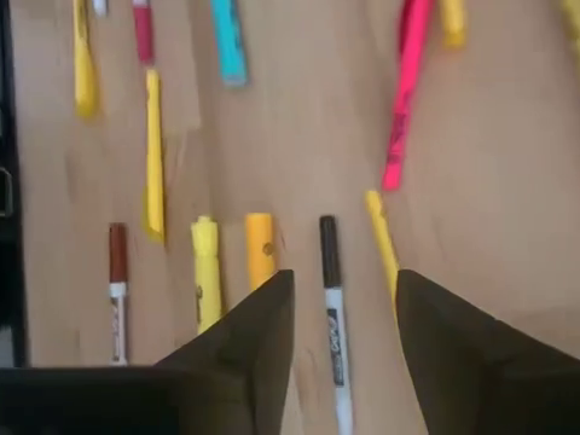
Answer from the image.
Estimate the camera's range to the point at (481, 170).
22.9 cm.

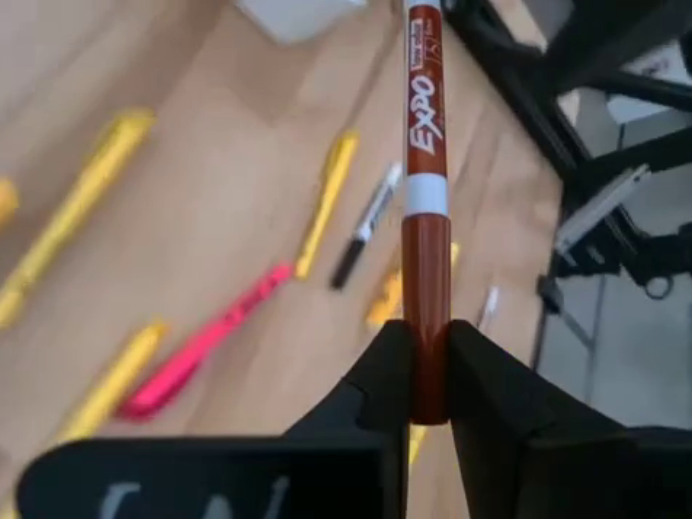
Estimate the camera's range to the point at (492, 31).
51.4 cm.

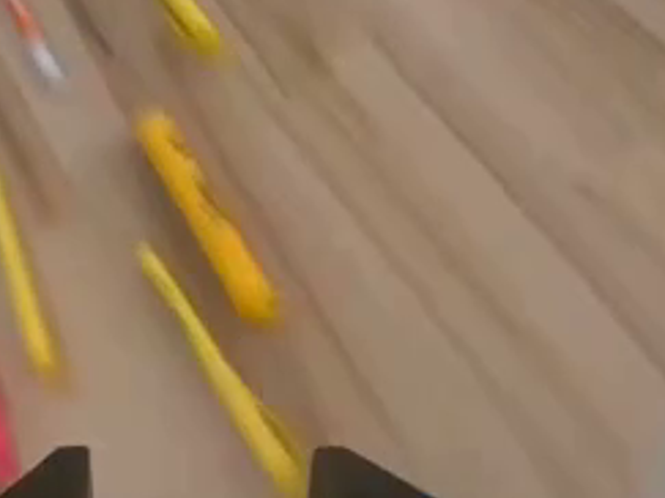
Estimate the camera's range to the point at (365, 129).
42.9 cm.

